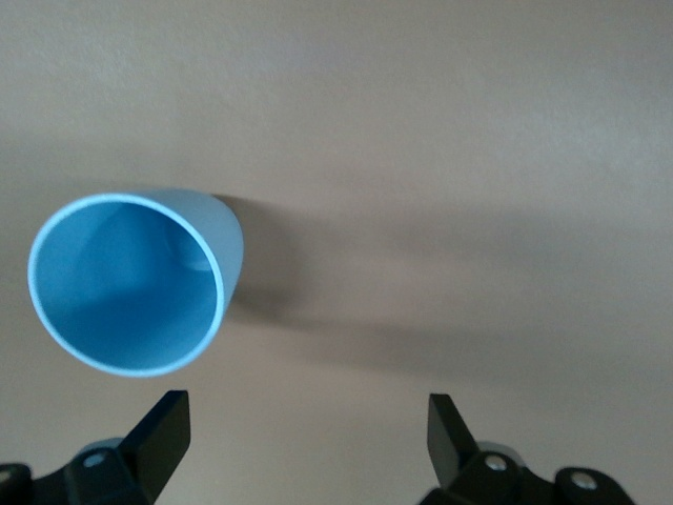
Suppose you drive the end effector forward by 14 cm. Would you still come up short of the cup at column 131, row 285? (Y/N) N.
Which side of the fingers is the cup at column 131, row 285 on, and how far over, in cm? Left by 10.6 cm.
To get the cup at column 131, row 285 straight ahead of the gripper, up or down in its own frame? Up.
